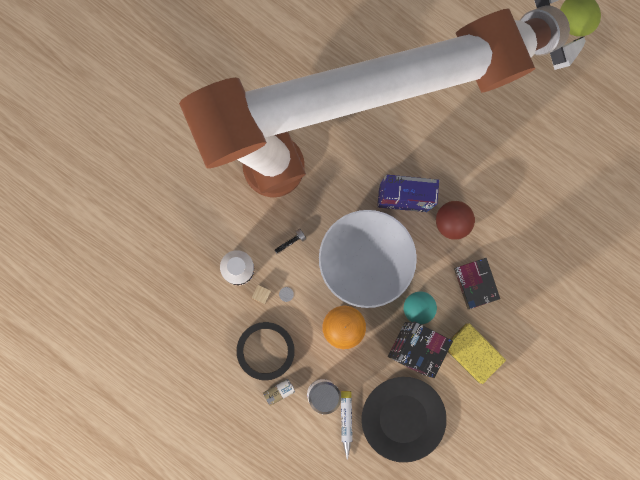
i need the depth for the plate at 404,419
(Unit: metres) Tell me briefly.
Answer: Maybe 2.41 m.
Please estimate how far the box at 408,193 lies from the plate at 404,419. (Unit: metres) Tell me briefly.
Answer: Straight line: 0.41 m.
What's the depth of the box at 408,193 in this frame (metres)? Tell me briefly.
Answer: Somewhere near 2.28 m.
